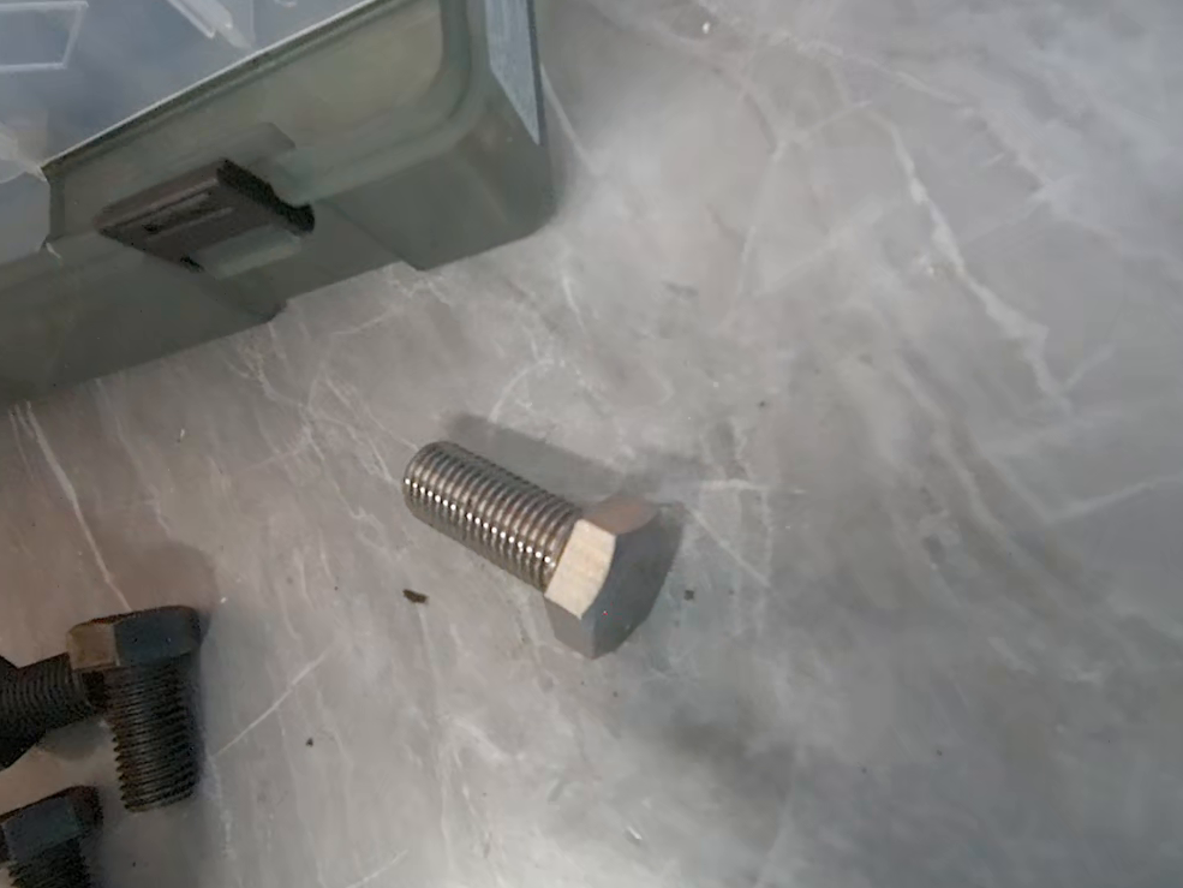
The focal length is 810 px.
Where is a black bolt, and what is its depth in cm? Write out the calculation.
Location: (132, 653)
Edges: (134, 612), (134, 809)
Apparent span = 809 - 612 = 197 px
True span ≈ 4.1 cm
Distance = focal length · true span / apparent span = 810 · 4.1 / 197 = 16.9 cm
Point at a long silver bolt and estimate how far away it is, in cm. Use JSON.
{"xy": [597, 556], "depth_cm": 12.8}
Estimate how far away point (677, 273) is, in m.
0.152
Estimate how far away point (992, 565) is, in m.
0.127
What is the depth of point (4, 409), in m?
0.221
